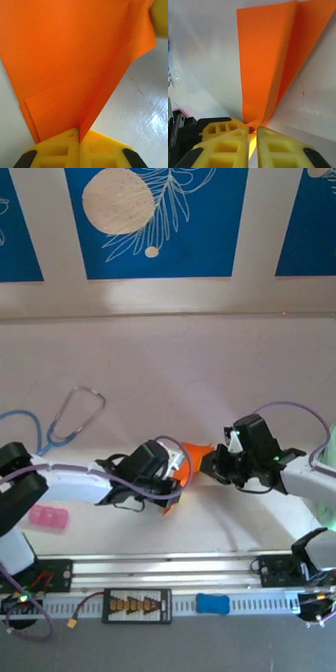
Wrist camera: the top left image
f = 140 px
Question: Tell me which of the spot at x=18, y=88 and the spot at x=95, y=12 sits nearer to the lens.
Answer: spot at x=18, y=88

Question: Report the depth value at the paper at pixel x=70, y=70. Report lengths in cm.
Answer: 9.1

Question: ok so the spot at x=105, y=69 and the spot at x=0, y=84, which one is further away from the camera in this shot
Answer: spot at x=105, y=69

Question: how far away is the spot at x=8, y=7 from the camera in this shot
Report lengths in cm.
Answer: 7.2

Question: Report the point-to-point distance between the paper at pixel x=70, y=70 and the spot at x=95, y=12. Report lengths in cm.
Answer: 4.8

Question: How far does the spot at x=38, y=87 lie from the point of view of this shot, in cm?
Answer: 8.1

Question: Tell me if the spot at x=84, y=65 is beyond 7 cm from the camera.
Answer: Yes

